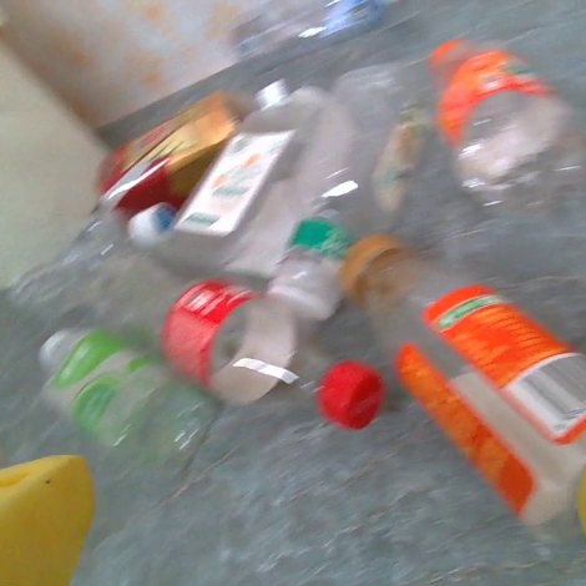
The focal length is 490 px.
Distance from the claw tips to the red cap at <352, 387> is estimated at 123 millimetres.
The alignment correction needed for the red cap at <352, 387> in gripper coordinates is 8 millimetres right and 59 millimetres down.
